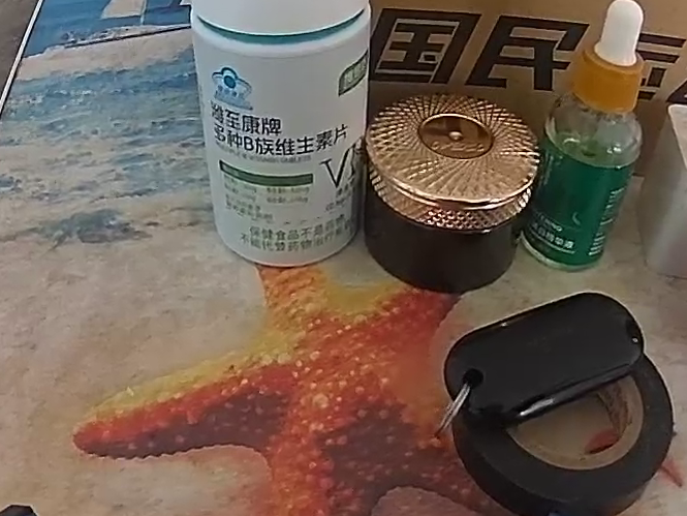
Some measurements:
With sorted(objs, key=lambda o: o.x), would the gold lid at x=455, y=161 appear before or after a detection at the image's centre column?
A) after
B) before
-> A) after
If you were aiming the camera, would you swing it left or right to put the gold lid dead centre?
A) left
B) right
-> B) right
